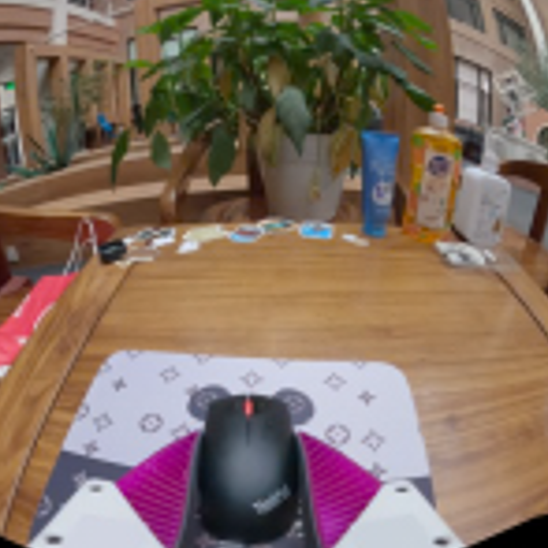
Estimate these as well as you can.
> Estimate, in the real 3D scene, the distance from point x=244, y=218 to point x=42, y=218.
around 63.0 cm
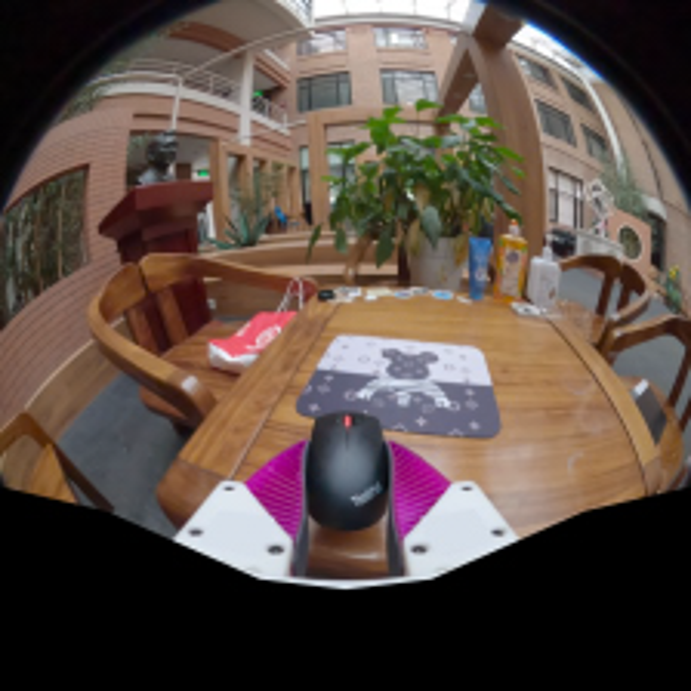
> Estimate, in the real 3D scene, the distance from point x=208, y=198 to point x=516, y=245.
around 162.1 cm
